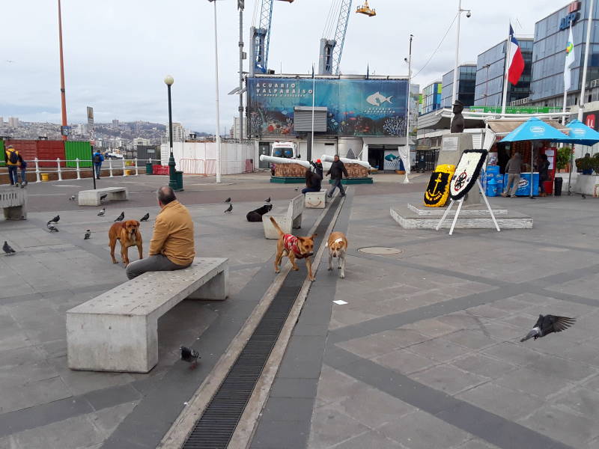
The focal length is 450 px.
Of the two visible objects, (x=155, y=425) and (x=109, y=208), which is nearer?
(x=155, y=425)

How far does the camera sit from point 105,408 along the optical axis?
3492 millimetres

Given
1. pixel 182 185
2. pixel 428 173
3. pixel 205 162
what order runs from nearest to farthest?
pixel 182 185 < pixel 205 162 < pixel 428 173

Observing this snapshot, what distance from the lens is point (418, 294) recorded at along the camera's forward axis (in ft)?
20.7

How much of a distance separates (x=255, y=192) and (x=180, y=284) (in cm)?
1751

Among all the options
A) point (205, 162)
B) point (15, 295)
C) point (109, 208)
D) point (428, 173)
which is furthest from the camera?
point (428, 173)

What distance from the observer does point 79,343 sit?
4066 millimetres

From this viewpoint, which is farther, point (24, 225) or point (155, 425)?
point (24, 225)

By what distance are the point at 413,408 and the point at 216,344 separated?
220 cm

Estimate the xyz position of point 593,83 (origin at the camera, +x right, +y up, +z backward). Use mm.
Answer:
(37157, 17845, -56875)

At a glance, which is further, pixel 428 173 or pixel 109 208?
pixel 428 173

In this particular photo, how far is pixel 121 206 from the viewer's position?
16109 millimetres

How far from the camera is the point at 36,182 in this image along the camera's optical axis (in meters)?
26.0

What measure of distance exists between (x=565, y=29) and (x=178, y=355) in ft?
250

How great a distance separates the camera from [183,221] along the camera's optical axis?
18.0 ft

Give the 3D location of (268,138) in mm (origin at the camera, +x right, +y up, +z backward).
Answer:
(-3639, 10041, -52688)

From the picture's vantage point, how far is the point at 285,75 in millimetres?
51344

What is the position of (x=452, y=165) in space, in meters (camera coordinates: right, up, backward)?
(4.60, 1.76, -13.50)

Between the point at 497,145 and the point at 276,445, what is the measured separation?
21.2 m

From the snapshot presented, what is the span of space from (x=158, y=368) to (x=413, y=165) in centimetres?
5519

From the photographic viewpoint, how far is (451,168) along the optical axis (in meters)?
13.4

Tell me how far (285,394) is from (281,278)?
3549 mm

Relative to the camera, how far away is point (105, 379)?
3.96 meters
